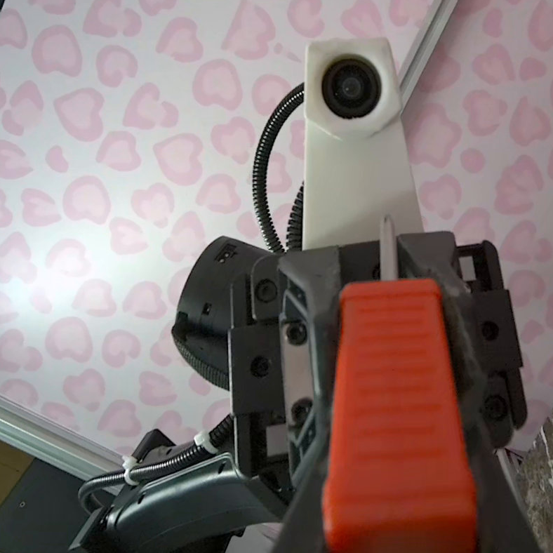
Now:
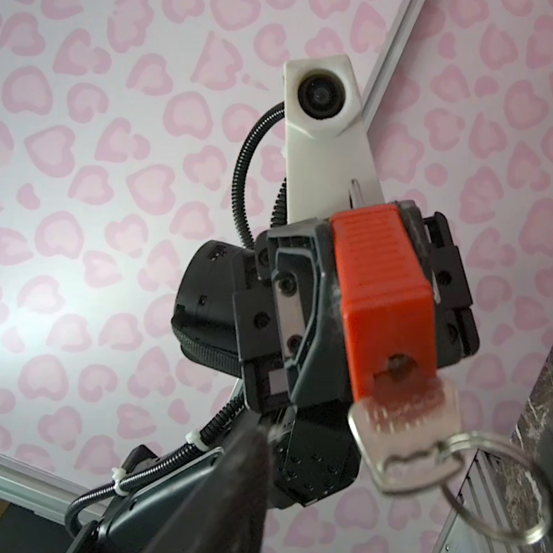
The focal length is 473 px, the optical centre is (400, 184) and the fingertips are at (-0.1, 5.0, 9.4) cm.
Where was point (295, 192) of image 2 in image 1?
[314, 203]
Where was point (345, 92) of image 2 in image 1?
[380, 85]
